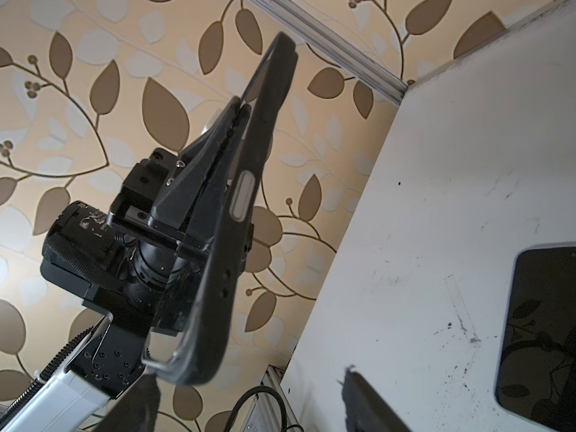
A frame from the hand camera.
Question: Hey, is the phone within 400 millimeters of your fingertips right now?
Answer: yes

